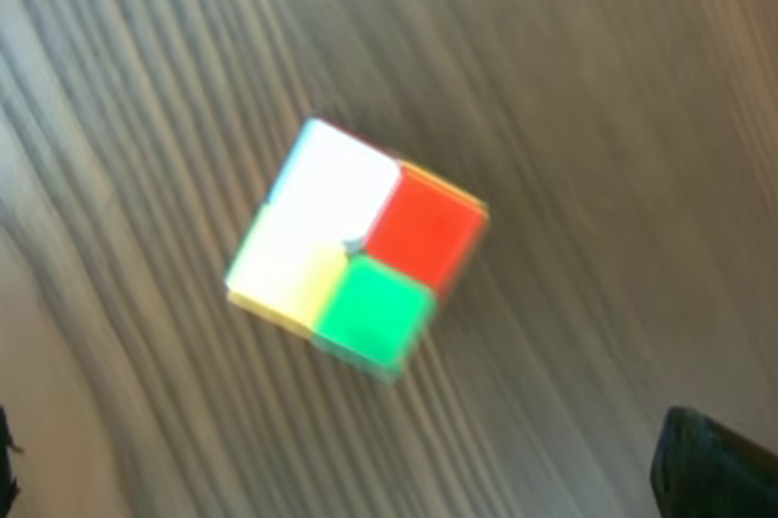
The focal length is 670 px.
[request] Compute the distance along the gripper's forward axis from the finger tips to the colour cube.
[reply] Approximately 7.7 centimetres
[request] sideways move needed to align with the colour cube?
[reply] Right: 0.7 centimetres
